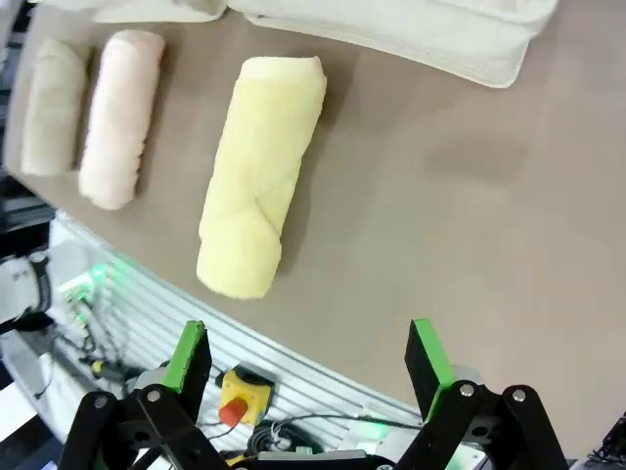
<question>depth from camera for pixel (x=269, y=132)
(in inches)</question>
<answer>11</answer>
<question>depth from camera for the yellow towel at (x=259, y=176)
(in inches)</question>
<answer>11</answer>
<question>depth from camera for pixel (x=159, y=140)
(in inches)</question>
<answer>15</answer>
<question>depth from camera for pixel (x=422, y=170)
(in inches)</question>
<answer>12</answer>
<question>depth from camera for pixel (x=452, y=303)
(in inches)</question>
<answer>12</answer>
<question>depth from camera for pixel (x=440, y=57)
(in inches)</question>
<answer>10</answer>
